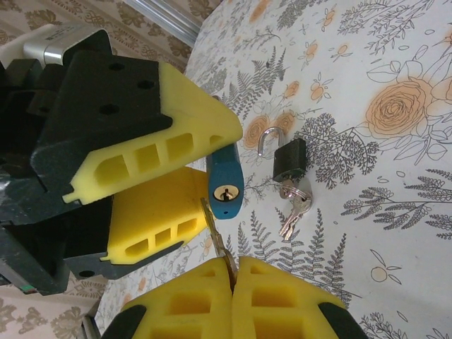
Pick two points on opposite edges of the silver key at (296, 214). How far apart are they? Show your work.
Real span ≈ 4.0 cm
Edges: (287, 240), (305, 192)
Span in the image = √((305 - 287)² + (240 - 192)²) = 51 px
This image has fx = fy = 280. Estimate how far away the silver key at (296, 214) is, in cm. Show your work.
Depth = focal length · real span / span in the image = 280 · 4.0 / 51 = 22.0 cm
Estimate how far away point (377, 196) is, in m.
0.165
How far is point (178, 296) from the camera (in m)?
0.070
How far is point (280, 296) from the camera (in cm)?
7.1
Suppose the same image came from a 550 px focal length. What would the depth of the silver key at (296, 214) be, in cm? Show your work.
Depth = focal length · real span / span in the image = 550 · 4.0 / 51 = 43.1 cm
